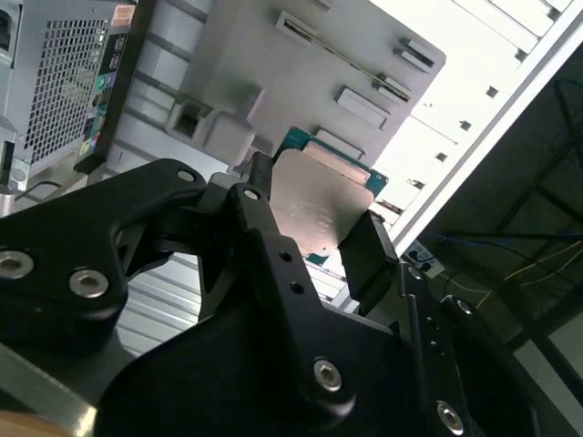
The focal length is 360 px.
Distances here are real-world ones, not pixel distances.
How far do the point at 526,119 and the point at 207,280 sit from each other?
1363 millimetres

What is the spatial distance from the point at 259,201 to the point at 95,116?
0.310 metres

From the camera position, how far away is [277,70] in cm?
35.4

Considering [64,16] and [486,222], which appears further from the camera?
[486,222]

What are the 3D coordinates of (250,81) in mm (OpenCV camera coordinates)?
(-39, -135, 359)

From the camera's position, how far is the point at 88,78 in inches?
11.75

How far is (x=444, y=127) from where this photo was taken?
386 millimetres

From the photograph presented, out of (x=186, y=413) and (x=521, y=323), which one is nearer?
(x=186, y=413)

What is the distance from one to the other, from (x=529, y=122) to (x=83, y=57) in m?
1.310

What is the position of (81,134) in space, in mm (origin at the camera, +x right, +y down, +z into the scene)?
(-195, -77, 335)

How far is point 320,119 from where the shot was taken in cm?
37.7

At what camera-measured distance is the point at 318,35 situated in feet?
1.103

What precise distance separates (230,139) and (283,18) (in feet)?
0.462

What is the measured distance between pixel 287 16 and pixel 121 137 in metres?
0.219

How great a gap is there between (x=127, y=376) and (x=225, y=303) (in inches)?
1.40

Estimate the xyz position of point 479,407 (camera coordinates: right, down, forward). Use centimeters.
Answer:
(4.8, 4.9, 9.1)

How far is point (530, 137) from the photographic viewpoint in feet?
3.895

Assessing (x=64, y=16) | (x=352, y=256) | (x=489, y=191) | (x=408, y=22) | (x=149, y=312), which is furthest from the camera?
(x=489, y=191)

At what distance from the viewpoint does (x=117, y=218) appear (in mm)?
77

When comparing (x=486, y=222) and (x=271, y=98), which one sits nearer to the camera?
(x=271, y=98)

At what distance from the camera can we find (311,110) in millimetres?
372

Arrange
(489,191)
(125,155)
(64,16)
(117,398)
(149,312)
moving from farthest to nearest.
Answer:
(489,191), (149,312), (125,155), (64,16), (117,398)

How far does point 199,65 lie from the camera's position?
354 millimetres
